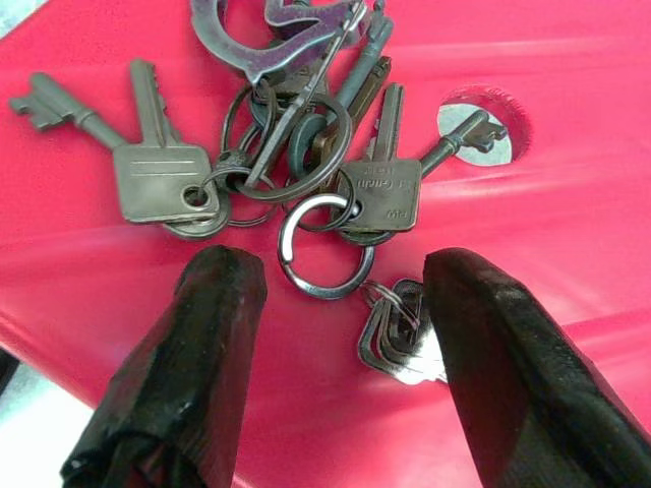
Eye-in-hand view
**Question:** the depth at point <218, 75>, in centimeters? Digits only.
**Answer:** 12.2

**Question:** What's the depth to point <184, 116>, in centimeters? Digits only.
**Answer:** 11.8

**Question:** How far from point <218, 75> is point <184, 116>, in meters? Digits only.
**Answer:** 0.016

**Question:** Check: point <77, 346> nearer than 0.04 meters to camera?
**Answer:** no

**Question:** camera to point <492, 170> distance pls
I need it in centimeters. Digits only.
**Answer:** 13.1

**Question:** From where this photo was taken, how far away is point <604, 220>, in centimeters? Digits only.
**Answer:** 13.1

